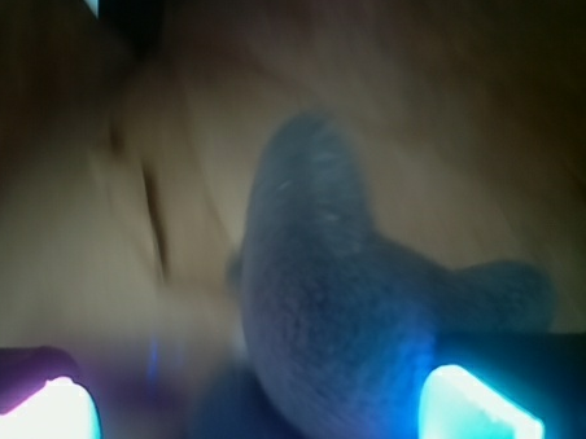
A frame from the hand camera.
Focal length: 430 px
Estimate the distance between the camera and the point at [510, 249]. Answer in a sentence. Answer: The point at [510, 249] sits about 10.3 cm away.
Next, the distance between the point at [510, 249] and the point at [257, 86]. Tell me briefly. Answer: About 7.1 cm, straight-line.
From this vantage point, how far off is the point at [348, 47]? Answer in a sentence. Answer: The depth is 10.9 cm.
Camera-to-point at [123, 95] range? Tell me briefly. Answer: 10.2 cm.
